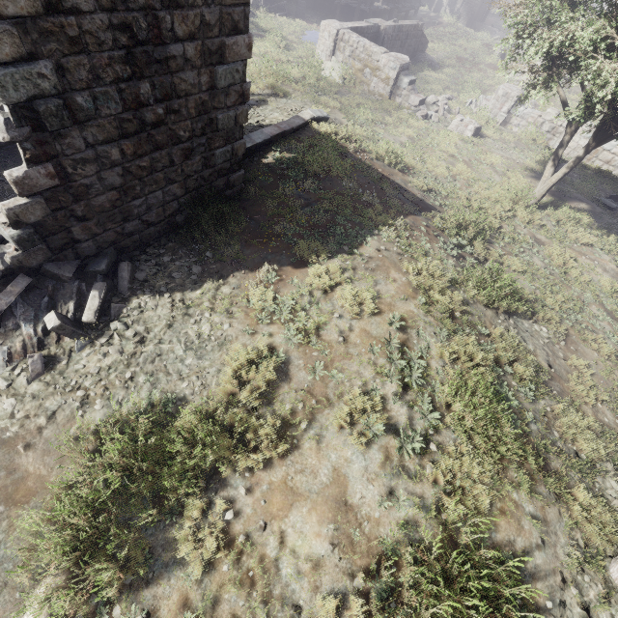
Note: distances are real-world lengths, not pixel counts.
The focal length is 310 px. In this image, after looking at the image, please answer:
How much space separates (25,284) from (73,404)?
2306 mm

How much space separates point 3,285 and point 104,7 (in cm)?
456

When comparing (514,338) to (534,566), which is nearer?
(534,566)

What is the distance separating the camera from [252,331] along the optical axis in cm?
588

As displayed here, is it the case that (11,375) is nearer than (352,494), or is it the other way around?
(352,494)

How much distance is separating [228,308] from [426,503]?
4.75 meters

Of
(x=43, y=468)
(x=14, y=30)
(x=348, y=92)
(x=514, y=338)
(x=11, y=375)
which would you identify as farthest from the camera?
(x=348, y=92)

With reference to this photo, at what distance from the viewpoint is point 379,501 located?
420cm

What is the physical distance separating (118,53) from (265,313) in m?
4.63

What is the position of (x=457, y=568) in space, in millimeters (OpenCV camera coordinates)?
(1705, 2983, 3555)

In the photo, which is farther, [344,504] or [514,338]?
[514,338]

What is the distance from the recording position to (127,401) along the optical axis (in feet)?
16.7

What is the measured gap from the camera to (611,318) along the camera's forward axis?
8.92 m

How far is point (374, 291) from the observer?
20.6 ft

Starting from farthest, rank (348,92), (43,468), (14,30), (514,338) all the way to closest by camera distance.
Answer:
1. (348,92)
2. (514,338)
3. (43,468)
4. (14,30)

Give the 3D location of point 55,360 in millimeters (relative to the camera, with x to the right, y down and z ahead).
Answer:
(-4332, 883, 5281)

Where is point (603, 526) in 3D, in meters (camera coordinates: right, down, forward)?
(4.12, 3.05, 4.33)

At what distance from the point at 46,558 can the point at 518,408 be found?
22.8 ft

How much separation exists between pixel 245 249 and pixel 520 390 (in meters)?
6.34

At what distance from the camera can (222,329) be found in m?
6.10

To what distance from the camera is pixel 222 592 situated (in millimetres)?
3773

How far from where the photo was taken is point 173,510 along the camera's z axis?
422 centimetres

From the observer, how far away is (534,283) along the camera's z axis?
29.5 feet
